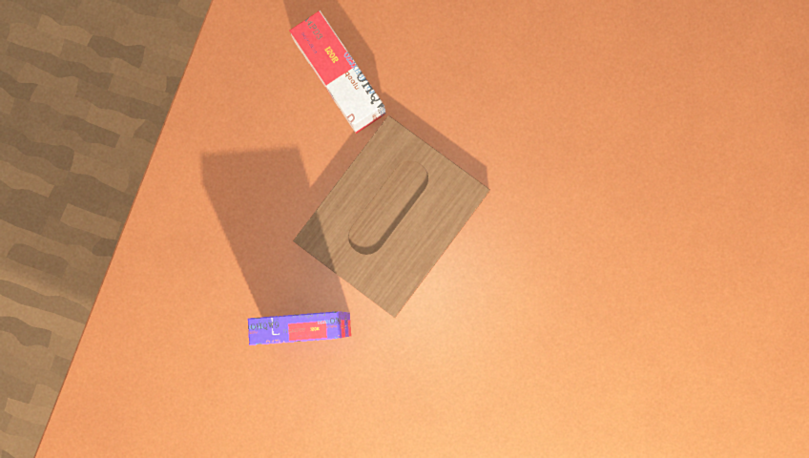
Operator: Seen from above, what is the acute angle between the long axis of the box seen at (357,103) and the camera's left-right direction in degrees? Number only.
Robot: 56
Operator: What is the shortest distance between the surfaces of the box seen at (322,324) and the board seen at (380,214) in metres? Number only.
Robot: 0.016
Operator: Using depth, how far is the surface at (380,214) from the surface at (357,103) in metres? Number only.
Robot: 0.081
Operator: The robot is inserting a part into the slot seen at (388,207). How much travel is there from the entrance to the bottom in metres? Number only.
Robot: 0.005
